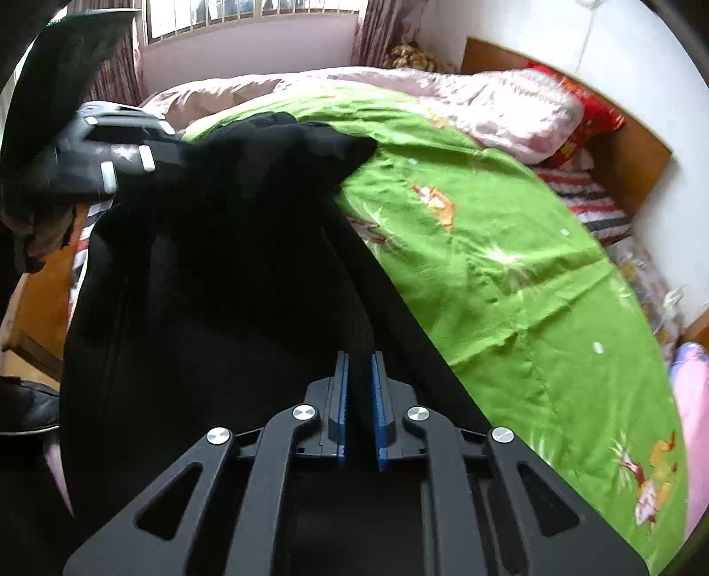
**Along the optical axis, what's the offset from the spot at pixel (x=480, y=209) to the spot at pixel (x=460, y=96)?**
Approximately 73.0 cm.

**hey which is further back, the spot at pixel (x=212, y=256) or the spot at pixel (x=374, y=216)**
The spot at pixel (x=374, y=216).

**Range to the spot at pixel (x=505, y=331)?**
Approximately 16.8 cm.

**Which of the spot at pixel (x=403, y=410) and the spot at pixel (x=233, y=352) is at the greater distance from the camera?**
The spot at pixel (x=233, y=352).

**What is the true 3D distance from the spot at pixel (x=212, y=256) to the spot at pixel (x=480, y=209)?**
Approximately 24.3 cm.

